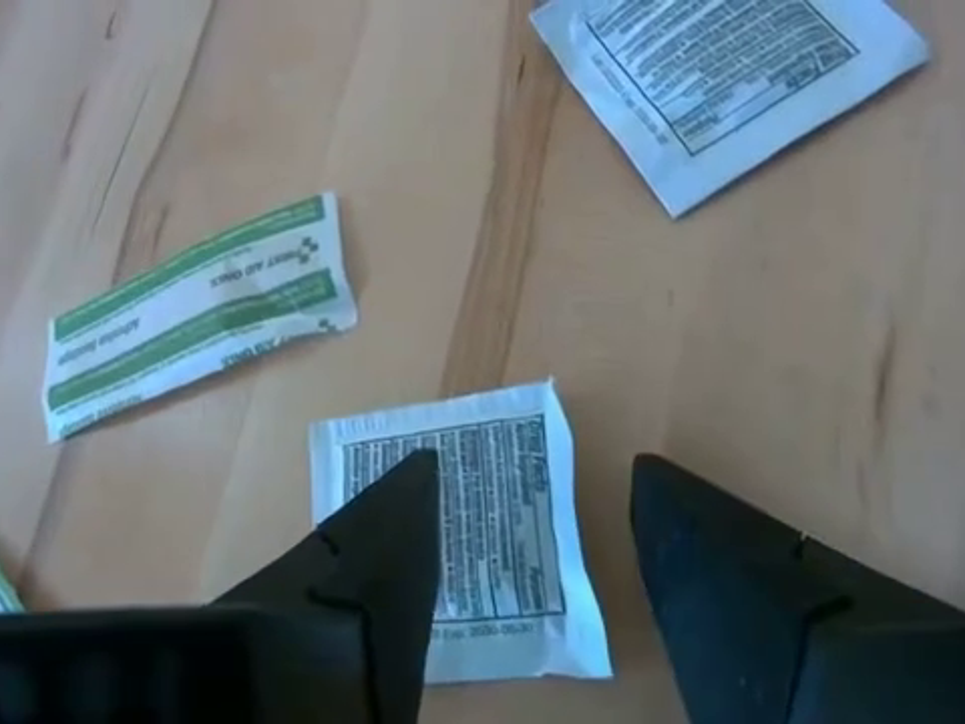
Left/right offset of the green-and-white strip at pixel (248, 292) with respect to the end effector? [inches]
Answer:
left by 2.5 in
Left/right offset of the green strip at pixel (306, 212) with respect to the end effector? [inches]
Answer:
left by 2.0 in
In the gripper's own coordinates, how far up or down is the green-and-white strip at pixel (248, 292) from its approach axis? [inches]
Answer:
up by 0.8 in
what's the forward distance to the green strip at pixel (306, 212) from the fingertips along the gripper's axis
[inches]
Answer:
2.1 in
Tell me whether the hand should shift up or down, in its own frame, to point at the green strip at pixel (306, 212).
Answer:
up
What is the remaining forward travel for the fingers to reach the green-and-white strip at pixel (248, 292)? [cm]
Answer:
4.7 cm
